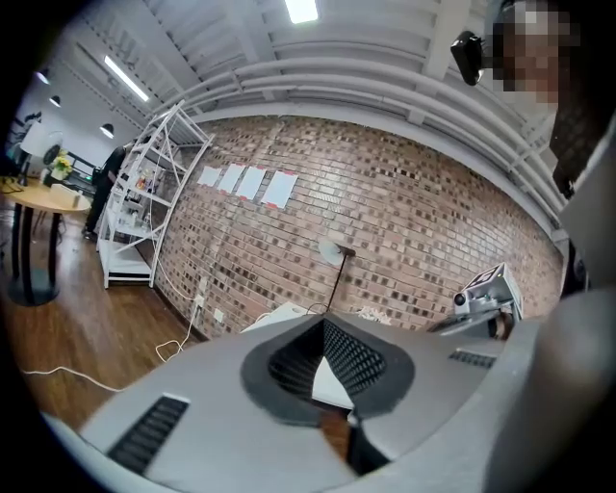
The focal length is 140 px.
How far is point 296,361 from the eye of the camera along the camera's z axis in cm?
6.9

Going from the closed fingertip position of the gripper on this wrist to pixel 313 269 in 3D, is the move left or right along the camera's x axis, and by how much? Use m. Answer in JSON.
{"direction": "left", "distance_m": 0.048}

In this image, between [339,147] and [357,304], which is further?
[339,147]

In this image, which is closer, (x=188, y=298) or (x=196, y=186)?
(x=188, y=298)

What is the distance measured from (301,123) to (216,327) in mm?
1968

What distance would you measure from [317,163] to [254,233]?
0.73 meters

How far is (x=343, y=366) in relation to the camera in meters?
0.07

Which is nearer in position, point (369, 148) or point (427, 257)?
point (427, 257)

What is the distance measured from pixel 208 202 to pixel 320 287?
1.25m

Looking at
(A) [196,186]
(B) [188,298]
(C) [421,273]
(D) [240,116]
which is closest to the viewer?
(C) [421,273]

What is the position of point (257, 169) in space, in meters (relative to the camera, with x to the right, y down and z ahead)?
(-0.535, -0.618, 1.123)

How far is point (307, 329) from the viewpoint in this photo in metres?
0.09

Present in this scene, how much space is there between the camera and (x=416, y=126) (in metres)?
1.04

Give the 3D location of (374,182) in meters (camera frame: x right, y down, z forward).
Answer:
(0.405, -0.433, 0.985)

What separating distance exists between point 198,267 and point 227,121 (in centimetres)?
179.8

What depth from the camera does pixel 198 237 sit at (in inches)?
42.48

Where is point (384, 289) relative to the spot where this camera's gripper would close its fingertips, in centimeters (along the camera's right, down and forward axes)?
(40.5, 25.2, 74.4)

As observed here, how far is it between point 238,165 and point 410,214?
1517 millimetres

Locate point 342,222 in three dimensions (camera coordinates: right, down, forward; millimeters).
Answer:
(152, -124, 959)

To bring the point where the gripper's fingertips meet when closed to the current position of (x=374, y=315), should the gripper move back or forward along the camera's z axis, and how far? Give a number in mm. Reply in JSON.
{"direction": "forward", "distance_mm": 528}

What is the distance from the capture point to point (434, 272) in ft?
2.72

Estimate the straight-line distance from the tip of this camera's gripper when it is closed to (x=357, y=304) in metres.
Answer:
0.86

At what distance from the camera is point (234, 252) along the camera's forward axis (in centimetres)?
101.0

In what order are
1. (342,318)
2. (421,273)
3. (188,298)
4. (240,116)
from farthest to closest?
(240,116) > (188,298) > (421,273) > (342,318)

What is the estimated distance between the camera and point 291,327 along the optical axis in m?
0.09

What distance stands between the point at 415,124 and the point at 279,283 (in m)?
1.90

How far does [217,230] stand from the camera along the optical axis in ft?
3.50
